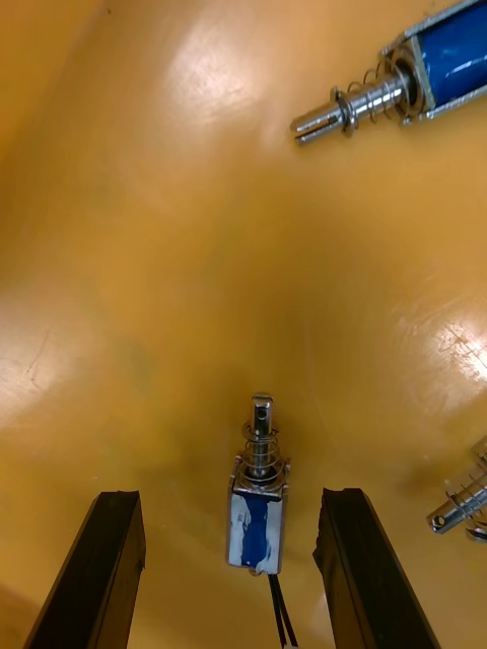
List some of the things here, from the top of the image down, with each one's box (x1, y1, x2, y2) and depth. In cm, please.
1. blue metal solenoid: [291, 0, 487, 144]; 6.9 cm
2. blue metal solenoid: [226, 394, 290, 575]; 10.1 cm

